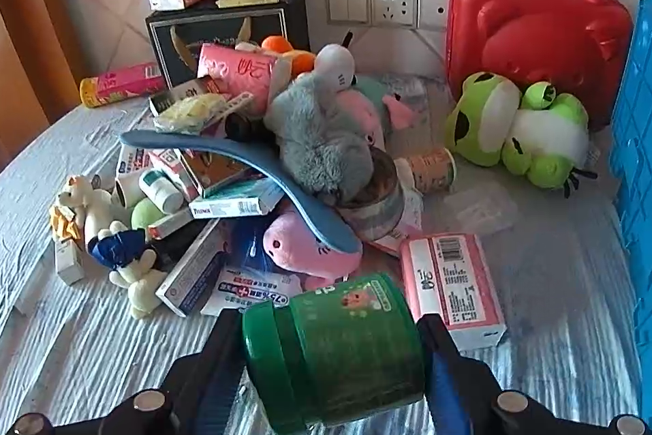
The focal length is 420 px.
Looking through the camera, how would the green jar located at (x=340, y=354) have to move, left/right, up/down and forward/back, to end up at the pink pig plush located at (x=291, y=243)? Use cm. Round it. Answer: left by 4, up by 1 and forward by 31
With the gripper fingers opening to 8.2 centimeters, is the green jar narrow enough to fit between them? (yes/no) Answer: yes
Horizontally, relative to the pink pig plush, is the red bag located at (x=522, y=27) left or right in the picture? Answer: right
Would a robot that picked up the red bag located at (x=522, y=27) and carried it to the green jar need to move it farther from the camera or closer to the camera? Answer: closer
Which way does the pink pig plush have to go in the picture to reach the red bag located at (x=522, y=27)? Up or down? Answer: up
